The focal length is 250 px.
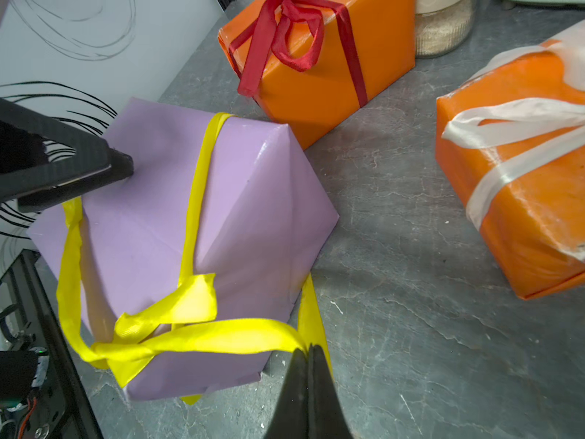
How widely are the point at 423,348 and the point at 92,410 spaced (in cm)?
38.2

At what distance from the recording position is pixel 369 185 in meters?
0.261

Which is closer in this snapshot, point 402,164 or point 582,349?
point 582,349

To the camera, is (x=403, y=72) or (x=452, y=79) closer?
(x=452, y=79)

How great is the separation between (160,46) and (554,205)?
0.765 m

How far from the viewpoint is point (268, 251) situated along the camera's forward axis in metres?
0.182

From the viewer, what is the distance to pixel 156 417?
26.6 cm

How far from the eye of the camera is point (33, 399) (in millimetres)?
335

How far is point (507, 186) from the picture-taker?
0.137 meters

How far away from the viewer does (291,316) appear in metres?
0.245

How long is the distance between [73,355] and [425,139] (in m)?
0.527

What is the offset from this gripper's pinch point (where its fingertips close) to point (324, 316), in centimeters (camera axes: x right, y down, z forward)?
(2.4, 3.4, 13.3)

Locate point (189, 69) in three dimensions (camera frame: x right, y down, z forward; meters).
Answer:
(-0.231, -0.317, 0.570)

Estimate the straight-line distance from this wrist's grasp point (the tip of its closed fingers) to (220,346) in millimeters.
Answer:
41

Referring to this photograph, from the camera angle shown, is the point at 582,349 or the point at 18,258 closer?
the point at 582,349

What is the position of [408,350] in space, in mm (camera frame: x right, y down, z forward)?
(93, 97, 191)

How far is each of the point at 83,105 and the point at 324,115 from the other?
557mm

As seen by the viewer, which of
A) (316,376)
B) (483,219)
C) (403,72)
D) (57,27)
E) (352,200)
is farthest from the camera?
(57,27)

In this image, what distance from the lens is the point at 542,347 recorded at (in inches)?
6.18

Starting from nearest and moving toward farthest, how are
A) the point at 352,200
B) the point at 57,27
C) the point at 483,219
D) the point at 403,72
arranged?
the point at 483,219, the point at 352,200, the point at 403,72, the point at 57,27

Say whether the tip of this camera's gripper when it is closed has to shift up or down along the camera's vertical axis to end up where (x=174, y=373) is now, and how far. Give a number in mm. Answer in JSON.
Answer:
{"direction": "down", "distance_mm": 33}

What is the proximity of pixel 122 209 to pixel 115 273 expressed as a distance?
49mm

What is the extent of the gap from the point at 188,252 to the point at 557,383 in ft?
0.799

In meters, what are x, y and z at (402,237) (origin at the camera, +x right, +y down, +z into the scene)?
(0.104, 0.016, 0.225)

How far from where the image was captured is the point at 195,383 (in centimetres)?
16.3

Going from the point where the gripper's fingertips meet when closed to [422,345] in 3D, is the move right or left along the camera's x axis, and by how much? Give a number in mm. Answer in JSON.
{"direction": "right", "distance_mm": 97}

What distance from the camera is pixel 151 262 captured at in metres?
0.159
